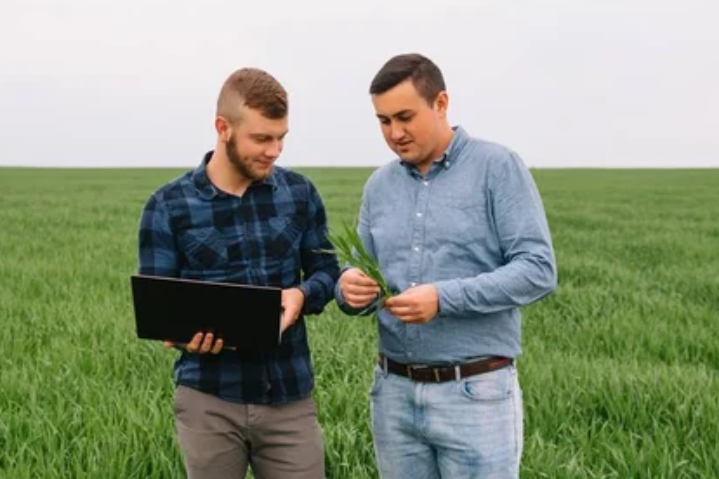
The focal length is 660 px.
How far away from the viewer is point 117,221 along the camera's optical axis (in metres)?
14.9

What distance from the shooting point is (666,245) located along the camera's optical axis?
11.6 meters

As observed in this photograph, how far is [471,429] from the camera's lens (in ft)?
6.53

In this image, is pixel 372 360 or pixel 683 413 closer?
pixel 683 413

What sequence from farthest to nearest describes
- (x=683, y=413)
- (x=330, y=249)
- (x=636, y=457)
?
(x=683, y=413) → (x=636, y=457) → (x=330, y=249)

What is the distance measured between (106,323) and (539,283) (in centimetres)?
453

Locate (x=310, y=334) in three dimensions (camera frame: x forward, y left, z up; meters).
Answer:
(5.62, 0.42, -0.81)

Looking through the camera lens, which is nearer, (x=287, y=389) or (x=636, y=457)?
(x=287, y=389)

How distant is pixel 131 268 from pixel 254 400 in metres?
7.10

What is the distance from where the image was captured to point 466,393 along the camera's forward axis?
202 cm

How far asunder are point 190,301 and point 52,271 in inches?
275

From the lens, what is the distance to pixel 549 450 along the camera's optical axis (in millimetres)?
3241

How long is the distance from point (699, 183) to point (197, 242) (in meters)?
39.4

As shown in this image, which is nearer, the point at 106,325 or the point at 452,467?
the point at 452,467

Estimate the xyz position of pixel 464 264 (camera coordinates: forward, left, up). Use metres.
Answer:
(2.12, -0.33, -0.08)

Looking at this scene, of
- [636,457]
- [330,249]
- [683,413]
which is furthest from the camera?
[683,413]

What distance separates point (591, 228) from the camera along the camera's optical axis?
49.2ft

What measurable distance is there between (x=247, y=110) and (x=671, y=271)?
835 cm

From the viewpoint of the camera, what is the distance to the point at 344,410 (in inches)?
152

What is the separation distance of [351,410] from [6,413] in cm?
191

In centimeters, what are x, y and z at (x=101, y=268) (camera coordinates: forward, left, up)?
(837, 331, -37)

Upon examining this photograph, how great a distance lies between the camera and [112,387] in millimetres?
4085

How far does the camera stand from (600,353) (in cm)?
527
